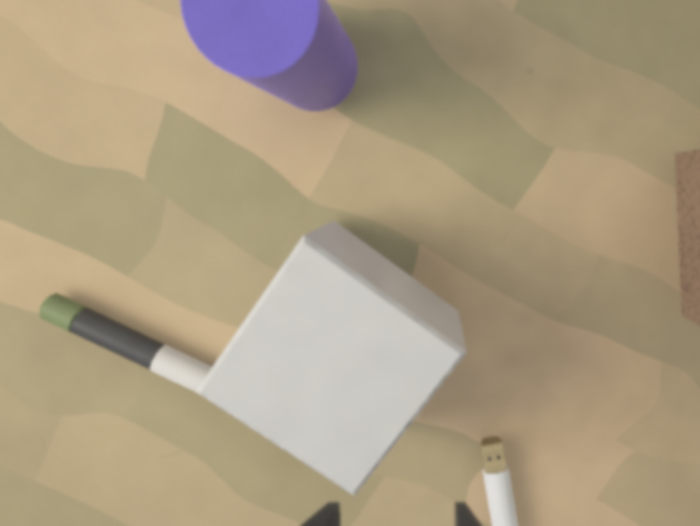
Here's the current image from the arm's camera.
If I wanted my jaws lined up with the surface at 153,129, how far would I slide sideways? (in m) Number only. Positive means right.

-0.093

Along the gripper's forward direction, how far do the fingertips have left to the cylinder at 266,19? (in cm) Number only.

3.2

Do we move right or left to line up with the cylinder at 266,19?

left

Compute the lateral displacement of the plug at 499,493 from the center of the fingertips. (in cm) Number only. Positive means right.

3.2

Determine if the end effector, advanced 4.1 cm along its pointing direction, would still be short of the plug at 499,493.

Yes

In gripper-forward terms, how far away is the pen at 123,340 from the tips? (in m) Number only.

0.096

